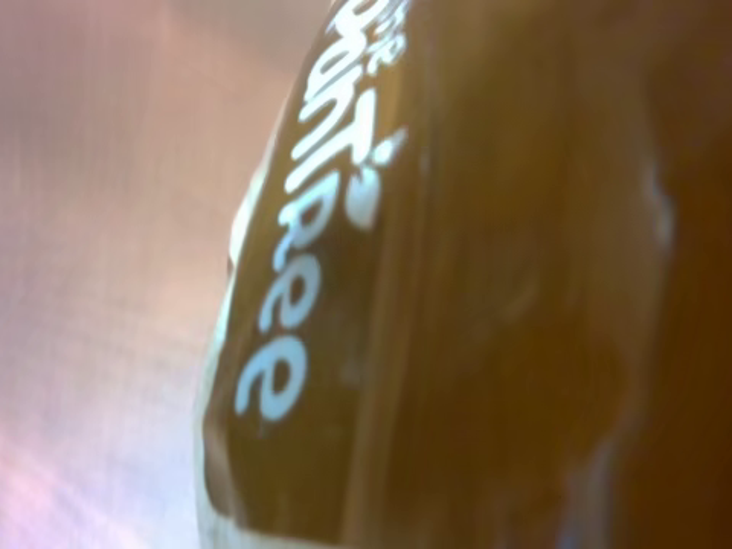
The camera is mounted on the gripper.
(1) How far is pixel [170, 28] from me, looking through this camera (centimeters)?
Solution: 41.0
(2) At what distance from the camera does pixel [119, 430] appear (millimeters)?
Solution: 307
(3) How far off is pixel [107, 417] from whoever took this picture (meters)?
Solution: 0.308
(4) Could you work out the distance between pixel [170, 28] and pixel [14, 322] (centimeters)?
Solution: 26.5
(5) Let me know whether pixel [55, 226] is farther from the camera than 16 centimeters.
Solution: yep
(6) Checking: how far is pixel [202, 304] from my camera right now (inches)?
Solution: 13.4
